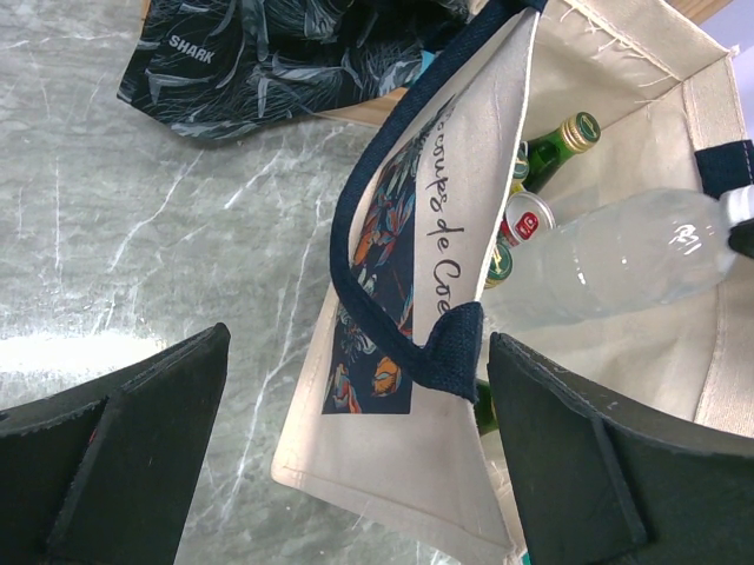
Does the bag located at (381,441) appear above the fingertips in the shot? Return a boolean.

False

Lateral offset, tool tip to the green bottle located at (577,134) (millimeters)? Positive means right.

151

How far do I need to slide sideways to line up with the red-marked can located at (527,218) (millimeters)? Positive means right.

122

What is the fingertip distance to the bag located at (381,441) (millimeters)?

133

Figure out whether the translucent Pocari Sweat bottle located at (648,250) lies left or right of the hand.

right

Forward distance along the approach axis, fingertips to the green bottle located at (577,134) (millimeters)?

219

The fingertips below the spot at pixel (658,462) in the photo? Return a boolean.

False

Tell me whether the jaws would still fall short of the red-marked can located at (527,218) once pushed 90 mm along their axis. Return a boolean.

True

